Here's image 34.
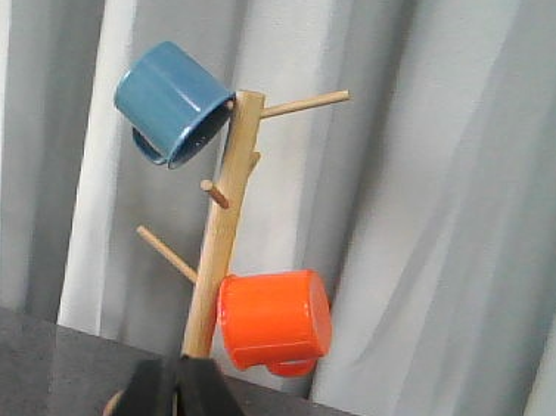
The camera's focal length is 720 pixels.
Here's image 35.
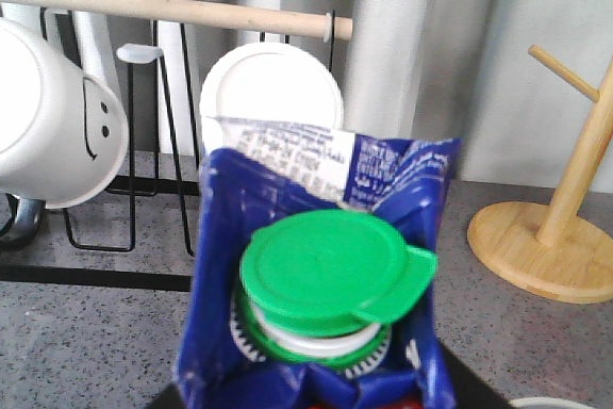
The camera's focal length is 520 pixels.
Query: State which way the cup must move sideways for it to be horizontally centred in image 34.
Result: right
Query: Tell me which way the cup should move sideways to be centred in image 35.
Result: right
